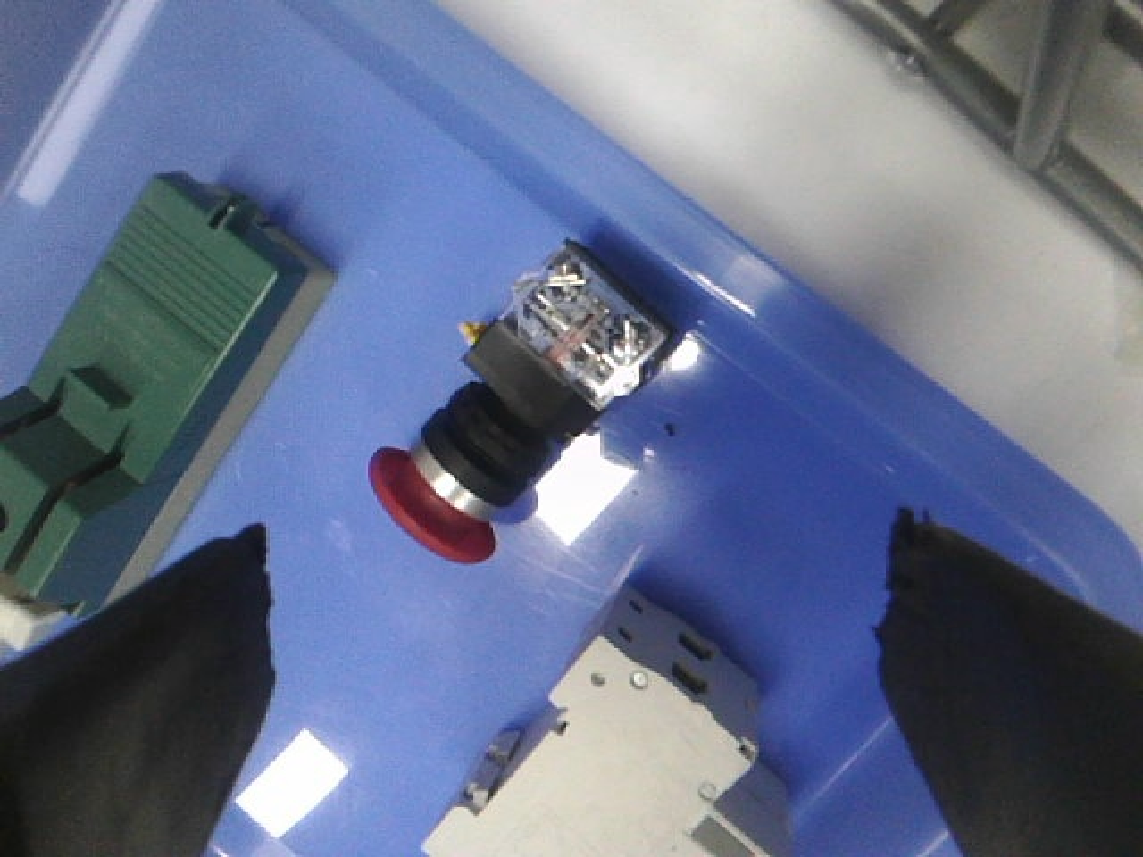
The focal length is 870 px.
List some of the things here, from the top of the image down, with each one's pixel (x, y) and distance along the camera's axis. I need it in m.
gray metal rack: [1031, 124]; 0.173 m
green plastic terminal block: [195, 304]; 0.220 m
blue plastic bin: [774, 459]; 0.222 m
white circuit breaker: [647, 747]; 0.196 m

